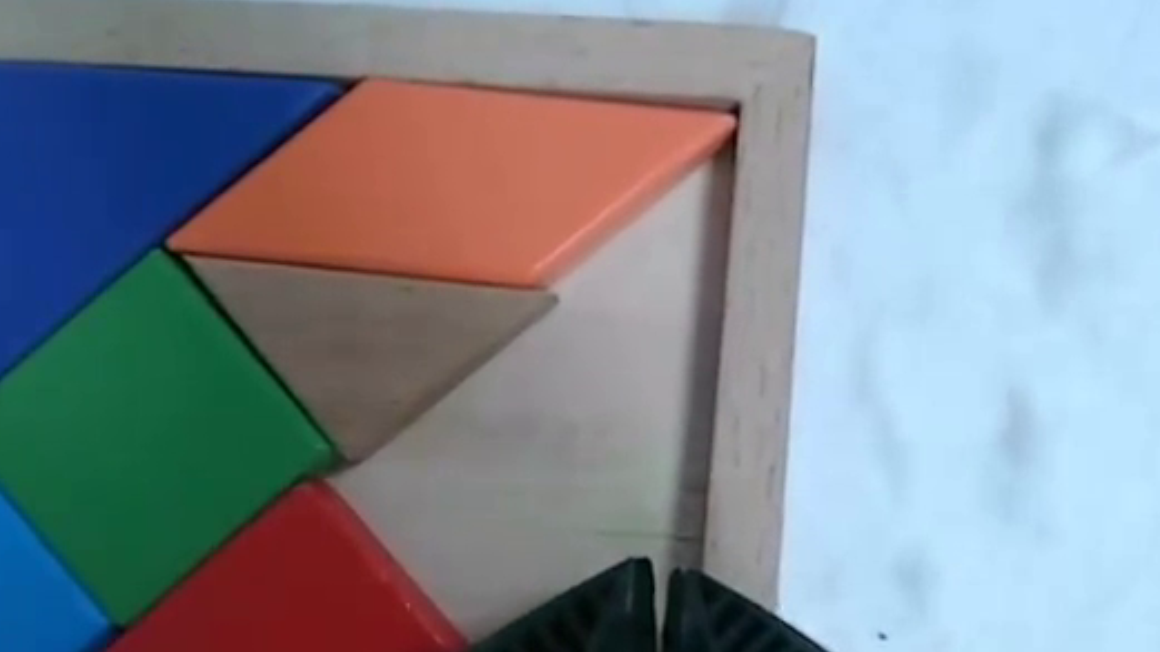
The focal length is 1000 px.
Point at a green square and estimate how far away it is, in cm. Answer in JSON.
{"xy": [139, 437], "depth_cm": 13.6}
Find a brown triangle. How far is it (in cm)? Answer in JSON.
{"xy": [368, 348], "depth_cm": 13.8}
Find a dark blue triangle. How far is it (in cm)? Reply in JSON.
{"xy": [90, 159], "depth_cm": 13.8}
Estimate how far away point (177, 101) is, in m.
0.140
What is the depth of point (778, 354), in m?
0.138
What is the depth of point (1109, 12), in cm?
14.9
